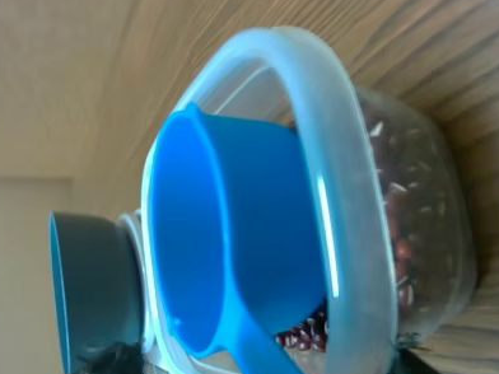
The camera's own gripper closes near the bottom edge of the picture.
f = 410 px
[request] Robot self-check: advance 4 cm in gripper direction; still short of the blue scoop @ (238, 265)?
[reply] no
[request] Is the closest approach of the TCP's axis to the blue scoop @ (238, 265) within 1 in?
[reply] yes
